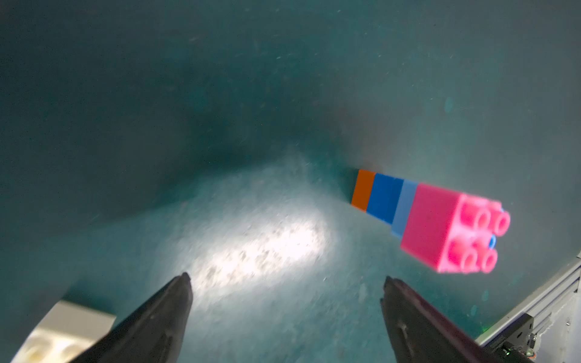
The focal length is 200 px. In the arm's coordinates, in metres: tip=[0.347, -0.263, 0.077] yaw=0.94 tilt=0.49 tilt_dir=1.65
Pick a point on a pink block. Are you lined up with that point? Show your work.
Pink block: pixel (454, 221)
Going straight down, the gripper lands at: (257, 235)
Offset right in the picture ~ 0.062 m
Offset up in the picture ~ 0.034 m
Picture right, in the arm's axes = (cos(yaw), sin(yaw)) = (cos(0.94), sin(0.94)) = (0.590, 0.808)
Picture up, in the arm's axes = (-sin(yaw), cos(yaw)) = (-0.808, 0.590)
Move = offset right * picture right + offset up * picture up = 0.062 * (0.590, 0.808) + 0.034 * (-0.808, 0.590) = (0.009, 0.070) m
New position = tip + move = (0.347, -0.263) + (0.009, 0.070) = (0.356, -0.193) m
Distance to move = sqrt(0.009**2 + 0.070**2) = 0.071 m
Lined up (within 0.02 m)? 0.071 >= 0.02, so no
